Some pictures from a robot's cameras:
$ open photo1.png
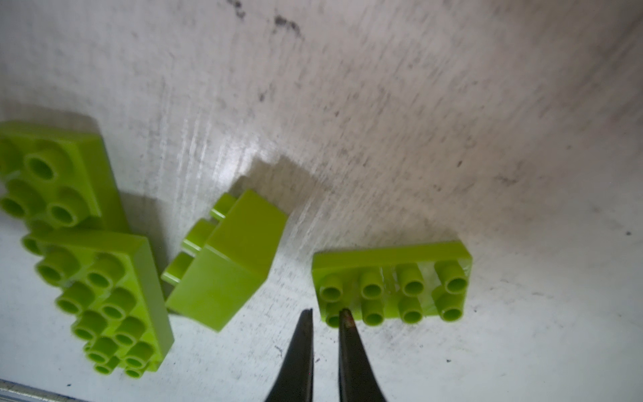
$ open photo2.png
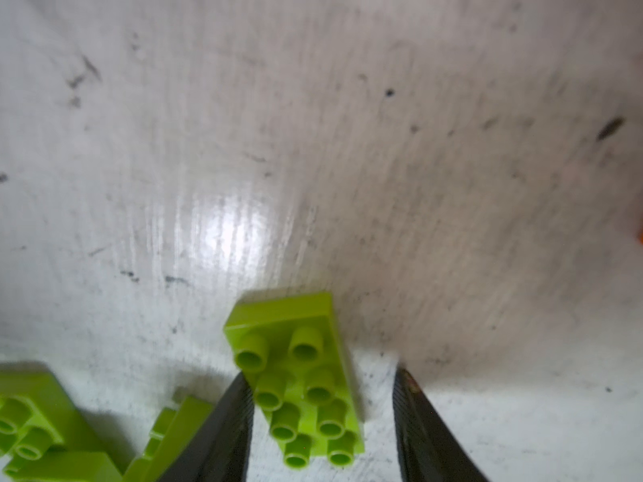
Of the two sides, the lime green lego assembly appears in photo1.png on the left.
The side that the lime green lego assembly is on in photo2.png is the left.
